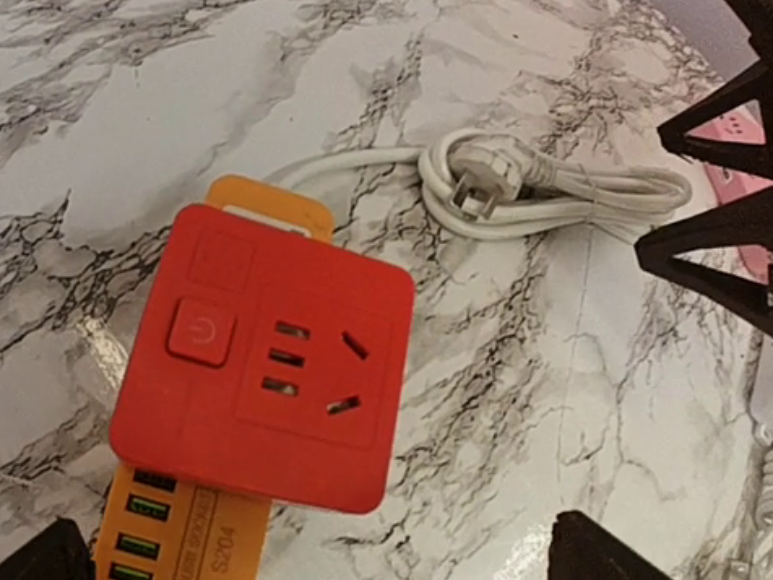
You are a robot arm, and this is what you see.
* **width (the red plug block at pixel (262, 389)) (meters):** 0.06
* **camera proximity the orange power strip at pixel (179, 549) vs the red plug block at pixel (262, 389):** red plug block
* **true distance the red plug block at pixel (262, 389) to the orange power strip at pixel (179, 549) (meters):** 0.07
